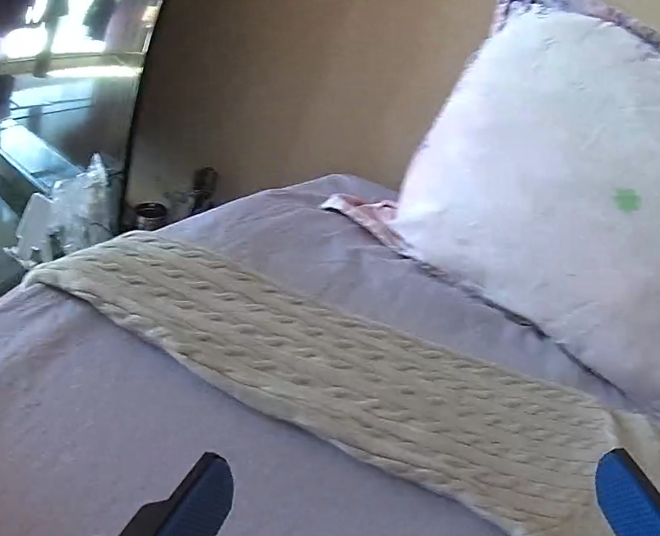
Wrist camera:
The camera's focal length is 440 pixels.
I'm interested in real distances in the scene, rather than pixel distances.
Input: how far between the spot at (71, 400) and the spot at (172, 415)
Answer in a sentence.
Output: Going straight from the spot at (71, 400) to the spot at (172, 415) covers 2.0 inches.
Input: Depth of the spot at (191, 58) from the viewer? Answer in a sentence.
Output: The depth of the spot at (191, 58) is 24.1 inches.
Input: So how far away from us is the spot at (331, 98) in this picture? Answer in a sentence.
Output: The spot at (331, 98) lies at roughly 21.3 inches from the camera.
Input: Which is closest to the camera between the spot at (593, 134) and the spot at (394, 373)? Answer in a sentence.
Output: Measured from the camera, the closer of the spot at (593, 134) and the spot at (394, 373) is the spot at (394, 373).
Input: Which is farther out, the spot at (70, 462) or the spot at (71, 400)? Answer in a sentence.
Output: Of the spot at (70, 462) and the spot at (71, 400), the more distant from the viewpoint is the spot at (71, 400).
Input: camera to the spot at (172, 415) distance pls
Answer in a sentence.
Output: The spot at (172, 415) appears at a camera distance of 7.5 inches.
